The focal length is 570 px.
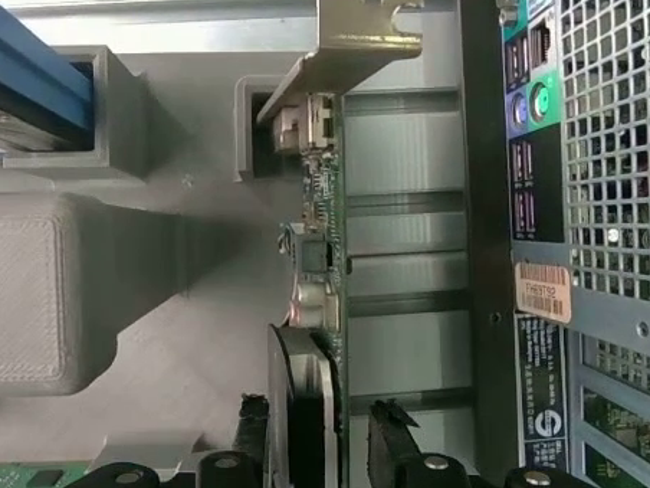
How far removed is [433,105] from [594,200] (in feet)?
0.280

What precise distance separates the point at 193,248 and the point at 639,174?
148 millimetres

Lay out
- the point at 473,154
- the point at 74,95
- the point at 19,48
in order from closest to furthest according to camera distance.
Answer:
the point at 19,48
the point at 74,95
the point at 473,154

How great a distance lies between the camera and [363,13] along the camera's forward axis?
9.7 cm

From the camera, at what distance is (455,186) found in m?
0.227

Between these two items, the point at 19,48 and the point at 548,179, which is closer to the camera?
the point at 19,48

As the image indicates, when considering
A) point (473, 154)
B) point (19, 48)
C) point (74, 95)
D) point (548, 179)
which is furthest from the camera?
point (473, 154)

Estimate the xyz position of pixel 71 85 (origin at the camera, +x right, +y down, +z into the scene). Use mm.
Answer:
(-71, -44, 154)

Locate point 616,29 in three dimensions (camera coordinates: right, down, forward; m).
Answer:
(0.073, -0.054, 0.145)

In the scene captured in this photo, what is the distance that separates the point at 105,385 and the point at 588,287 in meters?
0.171

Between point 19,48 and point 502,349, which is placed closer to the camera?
point 19,48

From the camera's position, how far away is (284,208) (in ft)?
0.719

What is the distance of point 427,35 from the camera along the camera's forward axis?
0.224 m

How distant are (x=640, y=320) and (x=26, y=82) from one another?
0.518 ft

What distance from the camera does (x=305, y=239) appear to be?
0.150m

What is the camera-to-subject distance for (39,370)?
0.075m

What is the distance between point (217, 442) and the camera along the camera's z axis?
218mm

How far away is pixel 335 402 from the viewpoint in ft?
0.472

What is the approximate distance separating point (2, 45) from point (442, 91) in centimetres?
16.0

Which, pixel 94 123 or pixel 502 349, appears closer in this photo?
pixel 94 123

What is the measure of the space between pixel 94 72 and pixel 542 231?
151 mm

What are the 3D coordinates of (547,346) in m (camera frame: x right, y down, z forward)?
(0.082, 0.038, 0.214)

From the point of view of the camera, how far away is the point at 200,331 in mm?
217
